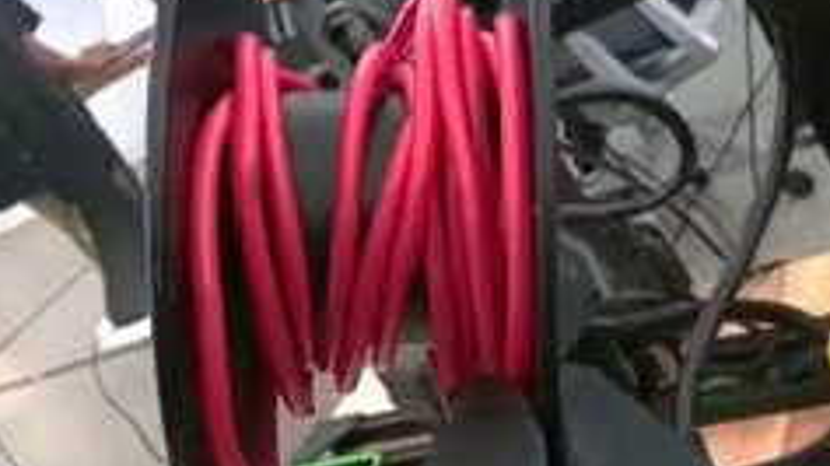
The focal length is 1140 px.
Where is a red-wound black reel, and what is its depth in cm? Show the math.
Pixel: (246, 306)
Opposite edges: (152, 223), (554, 218)
Size in pixels = sqrt((554 - 152)**2 + (223 - 218)**2) = 402 px
True size ~ 3.9 cm
Depth = focal length * true size / size in pixels = 1140 * 3.9 / 402 = 11.1 cm
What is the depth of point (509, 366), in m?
0.104
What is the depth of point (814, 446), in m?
0.701
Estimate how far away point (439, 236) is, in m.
0.111
